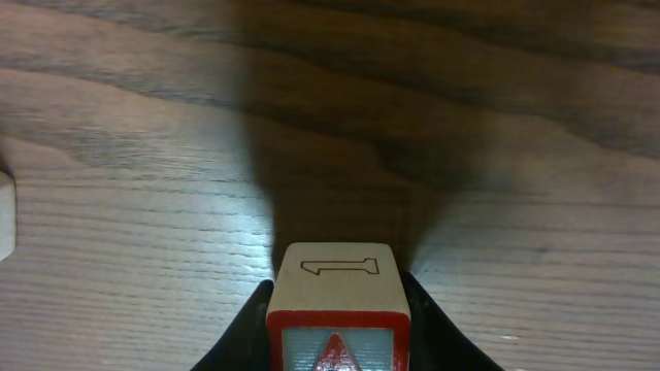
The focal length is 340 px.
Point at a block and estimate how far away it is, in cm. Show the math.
Position in the image: (337, 317)
Edges: (269, 306), (407, 306)
Apparent size = 407 - 269 = 138 px
True size ≈ 2.9 cm
Depth = focal length · true size / apparent size = 340 · 2.9 / 138 = 7.1 cm
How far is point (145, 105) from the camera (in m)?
0.08
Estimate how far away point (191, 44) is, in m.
0.07
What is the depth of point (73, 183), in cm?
9.1
